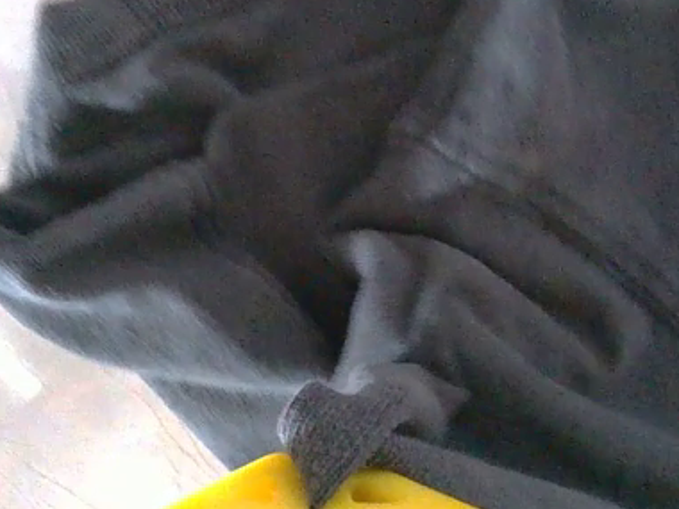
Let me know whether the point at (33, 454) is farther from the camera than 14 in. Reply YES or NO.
NO
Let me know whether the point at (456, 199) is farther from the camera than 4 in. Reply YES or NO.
YES
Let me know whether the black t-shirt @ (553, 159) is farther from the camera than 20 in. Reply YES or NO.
NO
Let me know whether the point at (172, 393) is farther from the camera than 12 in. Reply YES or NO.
NO
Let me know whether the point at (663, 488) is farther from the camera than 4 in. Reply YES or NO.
YES
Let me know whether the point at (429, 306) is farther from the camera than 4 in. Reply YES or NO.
YES
